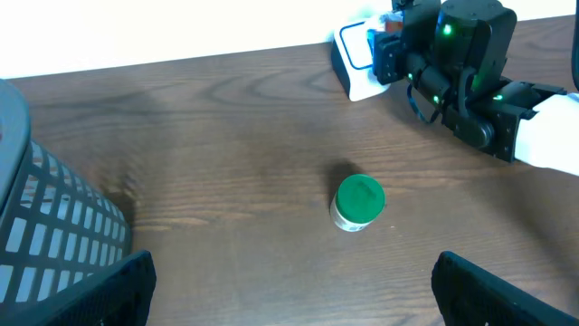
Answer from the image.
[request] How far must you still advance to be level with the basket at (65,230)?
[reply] approximately 15.8cm
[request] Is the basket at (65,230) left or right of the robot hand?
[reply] left
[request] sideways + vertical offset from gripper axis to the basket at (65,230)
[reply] left: 22.4cm and down: 11.5cm
